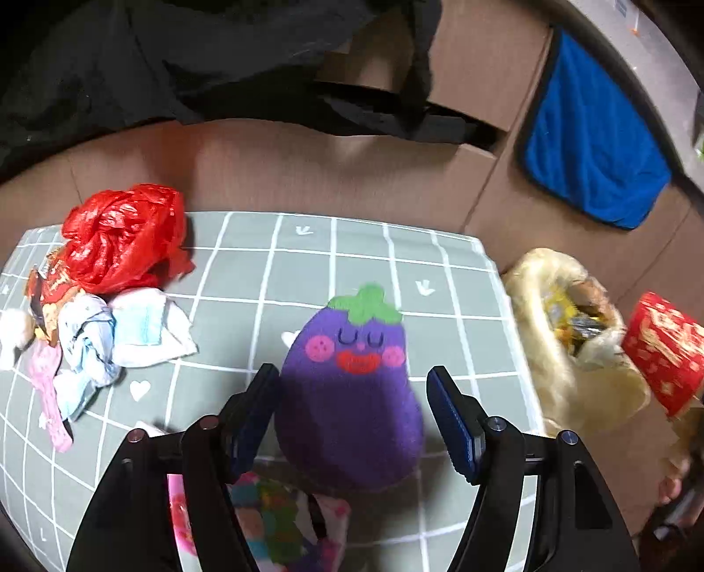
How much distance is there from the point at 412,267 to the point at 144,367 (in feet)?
0.692

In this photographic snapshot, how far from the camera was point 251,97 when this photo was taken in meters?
0.134

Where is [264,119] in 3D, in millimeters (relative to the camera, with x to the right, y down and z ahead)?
(-65, -131, 161)

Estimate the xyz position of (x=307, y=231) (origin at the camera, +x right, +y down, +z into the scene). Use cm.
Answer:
(-3.8, -5.6, 22.2)

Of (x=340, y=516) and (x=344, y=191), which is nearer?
(x=340, y=516)

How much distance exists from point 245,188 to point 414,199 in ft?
0.509

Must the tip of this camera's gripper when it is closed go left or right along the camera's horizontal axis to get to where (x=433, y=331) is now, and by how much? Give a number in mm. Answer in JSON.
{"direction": "right", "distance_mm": 58}

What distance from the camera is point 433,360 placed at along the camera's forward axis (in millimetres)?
172

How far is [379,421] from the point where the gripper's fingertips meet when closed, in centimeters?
3.1

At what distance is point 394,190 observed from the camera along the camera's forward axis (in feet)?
0.753

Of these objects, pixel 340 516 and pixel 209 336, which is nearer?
pixel 340 516

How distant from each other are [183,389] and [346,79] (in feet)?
0.760

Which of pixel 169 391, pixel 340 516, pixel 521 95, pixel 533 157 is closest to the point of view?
pixel 340 516

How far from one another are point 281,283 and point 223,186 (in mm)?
112

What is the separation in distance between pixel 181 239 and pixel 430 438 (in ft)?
0.691

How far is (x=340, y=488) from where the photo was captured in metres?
0.110

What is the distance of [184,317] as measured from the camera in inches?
6.04

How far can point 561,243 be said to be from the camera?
29.1cm

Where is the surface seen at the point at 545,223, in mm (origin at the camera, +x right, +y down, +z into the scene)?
(239, -91, 264)

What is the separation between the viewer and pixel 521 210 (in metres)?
0.250

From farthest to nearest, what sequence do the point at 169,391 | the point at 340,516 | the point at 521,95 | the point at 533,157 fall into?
the point at 533,157 → the point at 521,95 → the point at 169,391 → the point at 340,516

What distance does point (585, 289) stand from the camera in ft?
0.935

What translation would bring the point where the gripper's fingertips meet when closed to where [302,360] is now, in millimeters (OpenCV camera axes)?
(-26, -2, 9)

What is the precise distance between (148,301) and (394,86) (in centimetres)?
22.8

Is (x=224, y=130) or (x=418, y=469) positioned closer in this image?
(x=418, y=469)

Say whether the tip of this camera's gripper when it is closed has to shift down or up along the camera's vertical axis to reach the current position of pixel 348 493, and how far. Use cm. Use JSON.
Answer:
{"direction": "down", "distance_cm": 6.7}

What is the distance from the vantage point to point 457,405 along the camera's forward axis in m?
0.084
